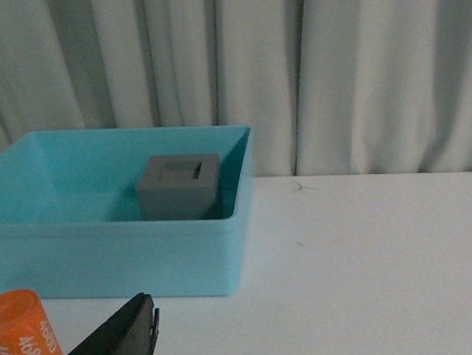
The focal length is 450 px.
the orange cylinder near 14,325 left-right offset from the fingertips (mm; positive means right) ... -213
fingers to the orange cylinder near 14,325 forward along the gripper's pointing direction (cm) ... 17
